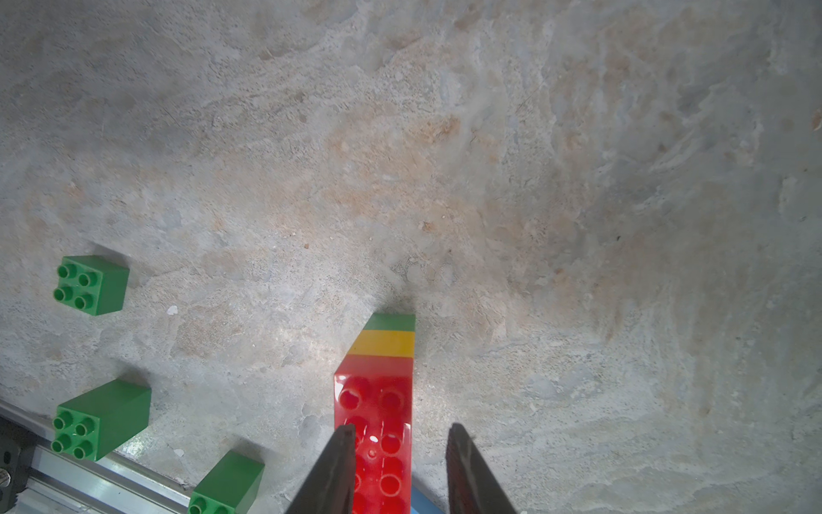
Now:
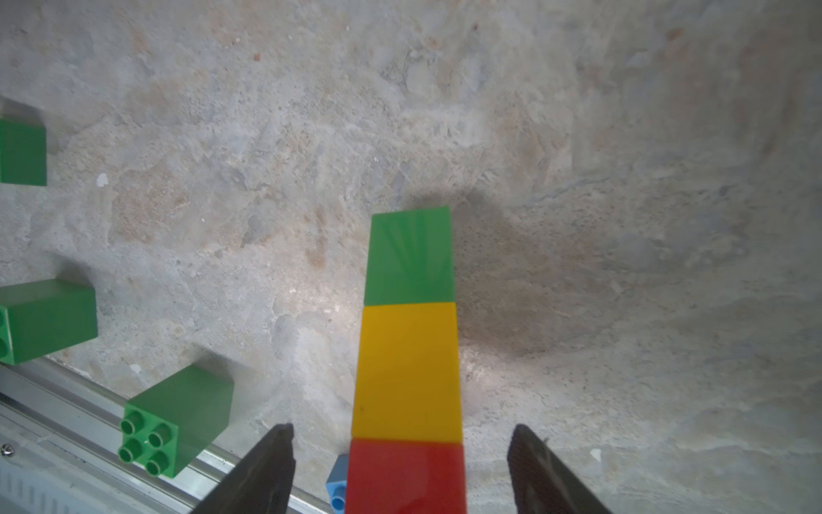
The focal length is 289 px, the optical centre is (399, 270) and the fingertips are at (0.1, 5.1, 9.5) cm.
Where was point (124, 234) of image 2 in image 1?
[185, 350]
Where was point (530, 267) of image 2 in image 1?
[481, 392]
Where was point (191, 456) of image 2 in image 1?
out of view
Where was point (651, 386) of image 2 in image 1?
[555, 469]
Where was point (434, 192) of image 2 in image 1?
[422, 342]
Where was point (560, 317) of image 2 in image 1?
[500, 424]
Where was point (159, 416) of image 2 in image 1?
[219, 500]
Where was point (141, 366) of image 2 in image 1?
[184, 450]
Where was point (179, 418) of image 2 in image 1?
[233, 501]
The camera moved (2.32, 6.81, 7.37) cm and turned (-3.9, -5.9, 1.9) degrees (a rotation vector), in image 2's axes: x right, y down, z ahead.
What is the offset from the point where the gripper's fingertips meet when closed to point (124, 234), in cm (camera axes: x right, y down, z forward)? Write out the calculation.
In image 1: (185, 350)
Lens distortion: small
Corrected for the turn = (185, 350) rotated by (3.9, 5.9, -1.9) degrees = (233, 331)
Disparity in x = 233 - 124 = 109 px
Pixels from centre = 233 - 399 = -166 px
Depth = (focal length · move right - pixels from centre · move ahead) / disparity = (289 · 2.32 - (-166) · 7.37) / 109 = (670.48 - (-1223.42)) / 109 = 1893.9 / 109 = 17.4 cm
Right of the camera ≈ -16.6 cm
Down from the camera ≈ -2.0 cm
Offset = (right, down, depth) - fingertips = (-16.6, -2.0, 17.4) - (0.1, 5.1, 9.5) = (-16.7, -7.1, 7.9) cm
Between the fingers? no
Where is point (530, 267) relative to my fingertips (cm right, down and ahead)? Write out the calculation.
In image 1: (481, 392)
Lens distortion: small, but non-square pixels can throw off triangulation
Depth ≈ 13.6 cm
Right of the camera = (x - centre x) · depth / focal length = (530 - 399) · 13.6 / 289 = 6.2 cm
Down from the camera = (y - centre y) · depth / focal length = (267 - 270) · 13.6 / 289 = -0.1 cm
Offset = (right, down, depth) - fingertips = (6.2, -0.1, 13.6) - (0.1, 5.1, 9.5) = (6.1, -5.2, 4.1) cm
Between the fingers? no
